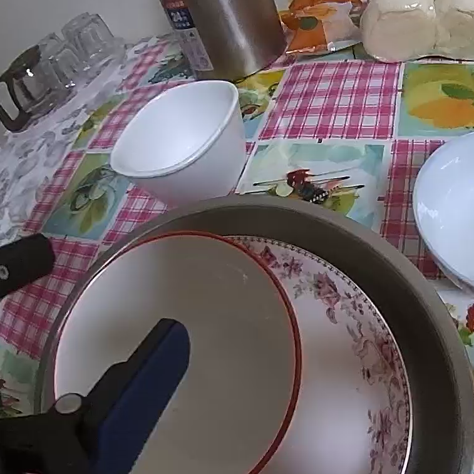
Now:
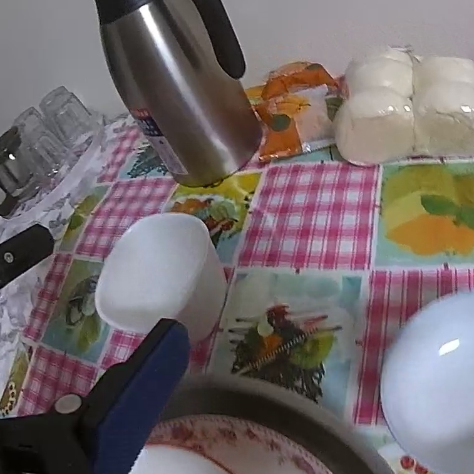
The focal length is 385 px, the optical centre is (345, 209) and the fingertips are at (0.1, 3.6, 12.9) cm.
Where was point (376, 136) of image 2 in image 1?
[400, 30]
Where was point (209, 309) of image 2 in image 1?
[228, 173]
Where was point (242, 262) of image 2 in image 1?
[264, 136]
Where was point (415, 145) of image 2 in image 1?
[436, 43]
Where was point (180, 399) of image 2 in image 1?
[193, 224]
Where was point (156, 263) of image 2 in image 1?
[177, 124]
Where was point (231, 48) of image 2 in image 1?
out of view
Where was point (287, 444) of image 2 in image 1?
[309, 260]
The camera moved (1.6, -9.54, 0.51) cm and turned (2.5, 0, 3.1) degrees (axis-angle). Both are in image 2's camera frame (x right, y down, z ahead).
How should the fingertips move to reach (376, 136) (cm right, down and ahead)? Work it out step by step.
In image 1: (400, 30)
Lens distortion: too large to triangulate
Estimated depth ≈ 34.6 cm
Right of the camera = (x − centre x) × depth ÷ focal length = (376 − 345) × 34.6 ÷ 385 = 2.8 cm
Down from the camera = (y − centre y) × depth ÷ focal length = (136 − 209) × 34.6 ÷ 385 = -6.6 cm
From the fingertips = (right, down, depth) − fingertips = (2.8, -6.6, 34.6) − (0.1, 3.6, 12.9) = (2.7, -10.2, 21.7) cm
Between the fingers? no
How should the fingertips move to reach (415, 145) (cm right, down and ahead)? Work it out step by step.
In image 1: (436, 43)
Lens distortion: too large to triangulate
Estimated depth ≈ 35.5 cm
Right of the camera ≈ 6.6 cm
Down from the camera ≈ -6.0 cm
From the fingertips = (right, down, depth) − fingertips = (6.6, -6.0, 35.5) − (0.1, 3.6, 12.9) = (6.5, -9.6, 22.6) cm
Between the fingers? no
